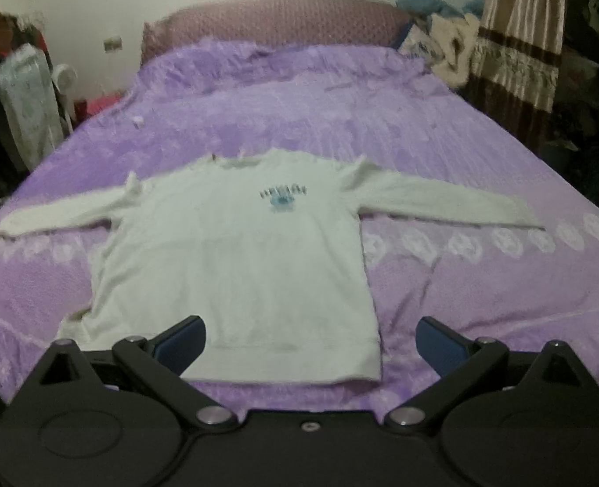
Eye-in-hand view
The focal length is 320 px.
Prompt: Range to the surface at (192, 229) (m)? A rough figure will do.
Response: 0.57m.

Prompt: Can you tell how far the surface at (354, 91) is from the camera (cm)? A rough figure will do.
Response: 136cm.

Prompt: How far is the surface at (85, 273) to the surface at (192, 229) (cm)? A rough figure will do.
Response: 22cm

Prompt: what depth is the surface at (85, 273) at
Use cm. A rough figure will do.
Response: Around 49cm.

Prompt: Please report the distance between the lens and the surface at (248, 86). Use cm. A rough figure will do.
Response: It's 146cm away.

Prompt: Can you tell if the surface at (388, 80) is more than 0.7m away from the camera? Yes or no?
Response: yes

